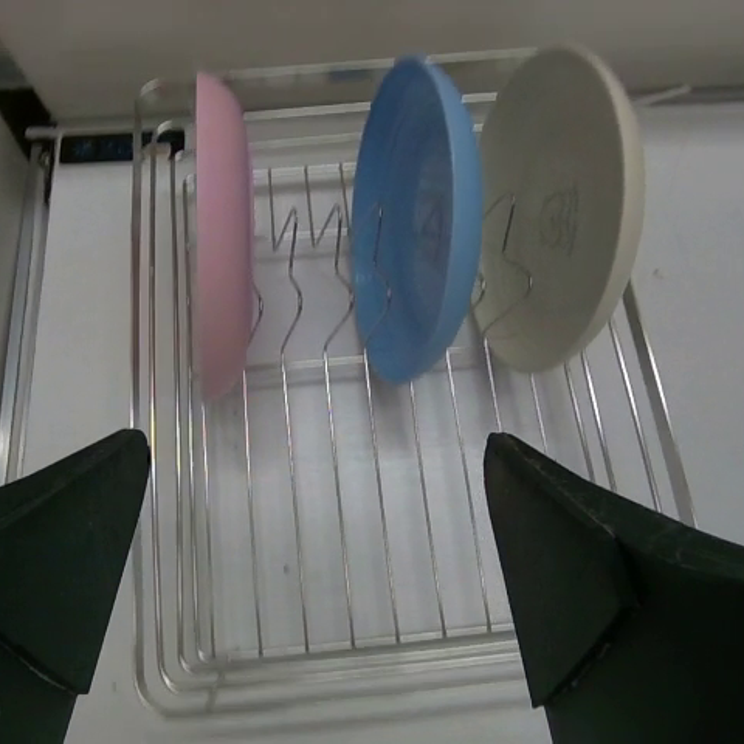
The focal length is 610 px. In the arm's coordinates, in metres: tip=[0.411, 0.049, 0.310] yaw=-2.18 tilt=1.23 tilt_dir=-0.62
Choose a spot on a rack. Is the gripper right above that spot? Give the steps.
Rack: pixel (316, 557)
Spot straight below the gripper: (325, 545)
Gap right in the picture ≈ -0.006 m
Gap up in the picture ≈ -0.008 m
Picture right, in the arm's axes = (cos(yaw), sin(yaw)) = (cos(-2.18), sin(-2.18)) = (-0.572, -0.820)
Picture up, in the arm's axes = (-sin(yaw), cos(yaw)) = (0.820, -0.572)
Move = gap right × picture right + gap up × picture up = -0.006 × (-0.572, -0.820) + (-0.008) × (0.820, -0.572) = (-0.003, 0.009) m
Goal = tip + move = (0.411, 0.049) + (-0.003, 0.009) = (0.408, 0.058) m
Distance to move = √((-0.003)² + 0.009²) = 0.009 m
Lined up (within 0.02 m)? 0.009 < 0.02, so yes
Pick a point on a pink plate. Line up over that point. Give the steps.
Pink plate: pixel (223, 316)
Spot straight below the gripper: (325, 545)
Gap right in the picture ≈ -0.049 m
Gap up in the picture ≈ 0.097 m
Picture right, in the arm's axes = (cos(yaw), sin(yaw)) = (cos(-2.18), sin(-2.18)) = (-0.572, -0.820)
Picture up, in the arm's axes = (-sin(yaw), cos(yaw)) = (0.820, -0.572)
Move = gap right × picture right + gap up × picture up = -0.049 × (-0.572, -0.820) + 0.097 × (0.820, -0.572) = (0.108, -0.015) m
Goal = tip + move = (0.411, 0.049) + (0.108, -0.015) = (0.519, 0.034) m
Distance to move = √(0.108² + (-0.015)²) = 0.109 m
Lined up already (within 0.02 m)? 0.109 ≥ 0.02, so no
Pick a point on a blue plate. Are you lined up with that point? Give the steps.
Blue plate: pixel (419, 182)
Spot straight below the gripper: (325, 545)
Gap right in the picture ≈ 0.055 m
Gap up in the picture ≈ 0.193 m
Picture right, in the arm's axes = (cos(yaw), sin(yaw)) = (cos(-2.18), sin(-2.18)) = (-0.572, -0.820)
Picture up, in the arm's axes = (-sin(yaw), cos(yaw)) = (0.820, -0.572)
Move = gap right × picture right + gap up × picture up = 0.055 × (-0.572, -0.820) + 0.193 × (0.820, -0.572) = (0.127, -0.155) m
Goal = tip + move = (0.411, 0.049) + (0.127, -0.155) = (0.538, -0.106) m
Distance to move = √(0.127² + (-0.155)²) = 0.200 m
Lined up (within 0.02 m)? 0.200 ≥ 0.02, so no
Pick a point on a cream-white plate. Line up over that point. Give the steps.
Cream-white plate: pixel (560, 143)
Spot straight below the gripper: (325, 545)
Gap right in the picture ≈ 0.138 m
Gap up in the picture ≈ 0.215 m
Picture right, in the arm's axes = (cos(yaw), sin(yaw)) = (cos(-2.18), sin(-2.18)) = (-0.572, -0.820)
Picture up, in the arm's axes = (-sin(yaw), cos(yaw)) = (0.820, -0.572)
Move = gap right × picture right + gap up × picture up = 0.138 × (-0.572, -0.820) + 0.215 × (0.820, -0.572) = (0.097, -0.236) m
Goal = tip + move = (0.411, 0.049) + (0.097, -0.236) = (0.508, -0.187) m
Distance to move = √(0.097² + (-0.236)²) = 0.255 m
Lined up already (within 0.02 m)? 0.255 ≥ 0.02, so no
